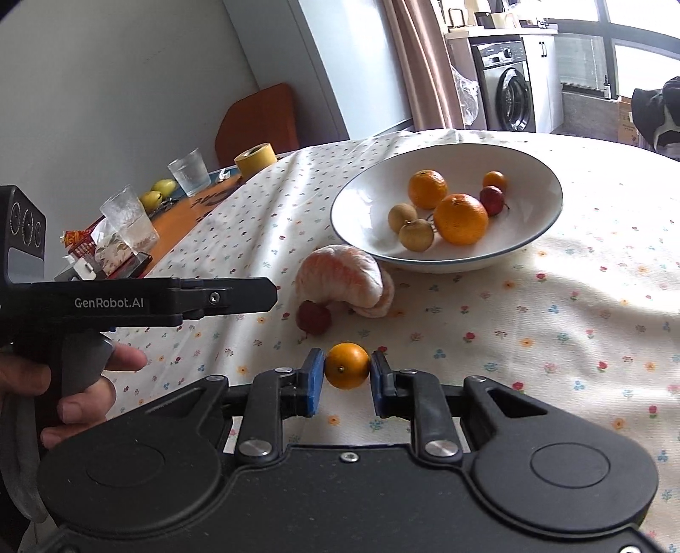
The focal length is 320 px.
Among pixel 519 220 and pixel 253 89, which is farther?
pixel 253 89

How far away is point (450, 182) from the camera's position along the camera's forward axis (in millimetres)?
316

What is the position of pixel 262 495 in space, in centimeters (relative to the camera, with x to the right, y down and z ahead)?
(-1.5, 3.7, 4.3)

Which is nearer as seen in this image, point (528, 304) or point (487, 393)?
point (487, 393)

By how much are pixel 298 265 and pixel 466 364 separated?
190 millimetres

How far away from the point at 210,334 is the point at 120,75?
1.350 m

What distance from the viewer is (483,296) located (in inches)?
8.25

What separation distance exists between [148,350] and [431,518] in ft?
1.099

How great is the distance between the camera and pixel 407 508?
0.041 m

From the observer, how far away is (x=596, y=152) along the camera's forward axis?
307 millimetres

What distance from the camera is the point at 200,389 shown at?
81 mm

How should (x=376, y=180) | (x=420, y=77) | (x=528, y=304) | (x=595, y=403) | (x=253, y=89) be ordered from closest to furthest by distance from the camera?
(x=595, y=403), (x=528, y=304), (x=376, y=180), (x=420, y=77), (x=253, y=89)

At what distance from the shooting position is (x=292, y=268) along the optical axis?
310 millimetres

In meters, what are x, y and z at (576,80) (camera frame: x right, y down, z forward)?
(1.869, -1.647, 1.694)

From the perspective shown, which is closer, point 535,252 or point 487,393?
point 487,393

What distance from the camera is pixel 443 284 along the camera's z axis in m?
0.230

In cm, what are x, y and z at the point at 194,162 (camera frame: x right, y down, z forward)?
(-37.6, -28.6, 66.8)

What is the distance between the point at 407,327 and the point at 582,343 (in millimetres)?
119

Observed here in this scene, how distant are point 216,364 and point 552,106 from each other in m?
2.688

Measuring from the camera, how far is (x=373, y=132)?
3.550 ft

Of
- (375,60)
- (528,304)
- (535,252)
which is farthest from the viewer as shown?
(375,60)

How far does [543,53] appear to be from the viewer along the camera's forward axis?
59.24 inches

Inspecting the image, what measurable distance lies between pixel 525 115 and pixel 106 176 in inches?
90.75
